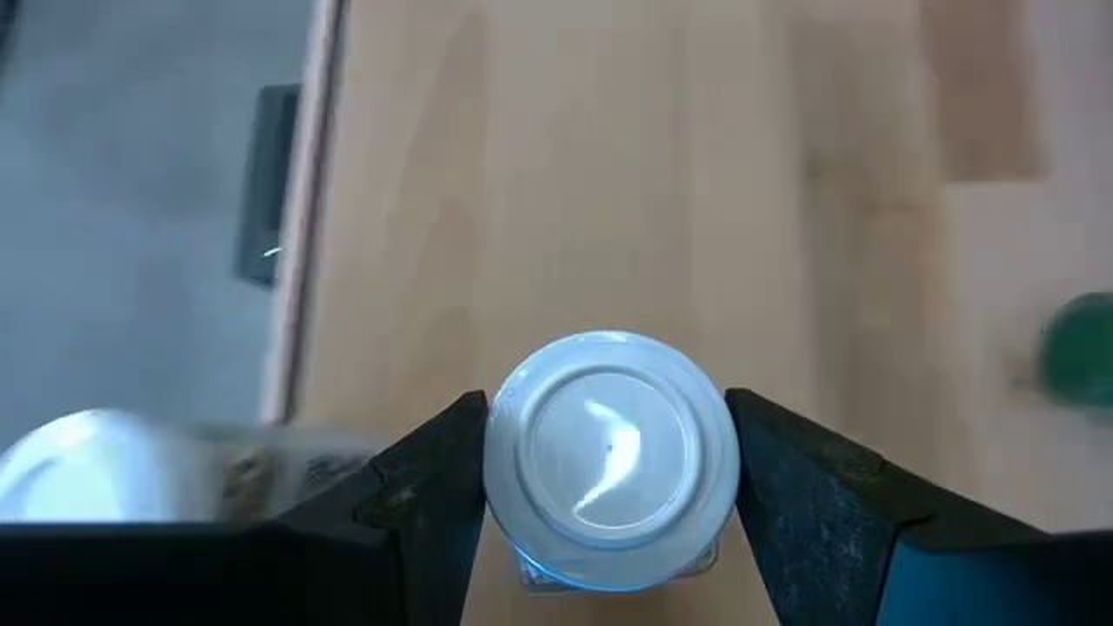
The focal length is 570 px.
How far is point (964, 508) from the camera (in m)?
0.061
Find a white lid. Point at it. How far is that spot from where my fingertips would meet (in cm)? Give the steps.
Where the fingertips would meet: at (612, 416), depth ≈ 11.0 cm
White lid: at (613, 440), depth ≈ 9.5 cm
Forward = object depth - fingertip depth = 9.5 - 11.0 = -1.5 cm
Right of the fingertips ≈ -0.1 cm
Down from the fingertips ≈ 0.2 cm
Straight-line distance = sqrt(forward^2 + right^2 + down^2) = sqrt((-1.5)^2 + (-0.1)^2 + 0.2^2) = 1.5 cm
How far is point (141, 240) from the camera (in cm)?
126.6
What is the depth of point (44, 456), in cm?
11.4
